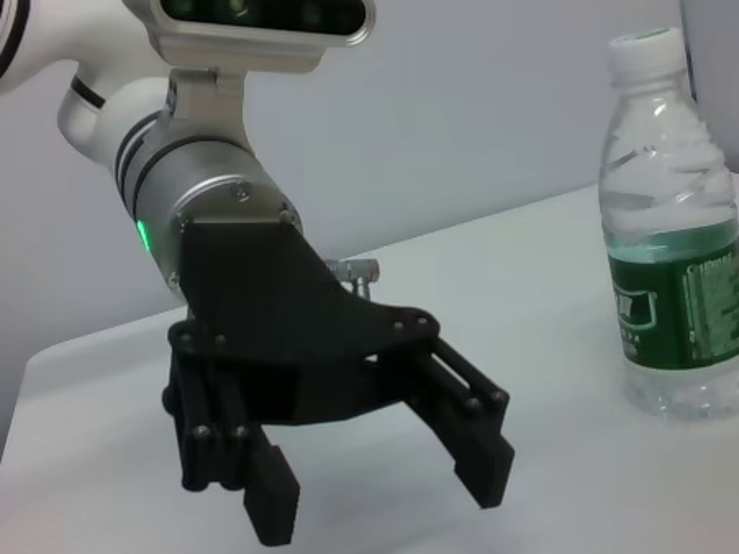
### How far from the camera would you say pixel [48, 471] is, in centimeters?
57.4 centimeters

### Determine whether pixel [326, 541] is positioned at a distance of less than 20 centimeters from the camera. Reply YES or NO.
NO

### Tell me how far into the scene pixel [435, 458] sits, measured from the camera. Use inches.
19.0 inches

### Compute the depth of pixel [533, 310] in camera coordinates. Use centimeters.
63.4 centimeters

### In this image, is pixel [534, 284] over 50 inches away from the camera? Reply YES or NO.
NO

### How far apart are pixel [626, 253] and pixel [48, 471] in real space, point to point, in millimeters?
347 millimeters

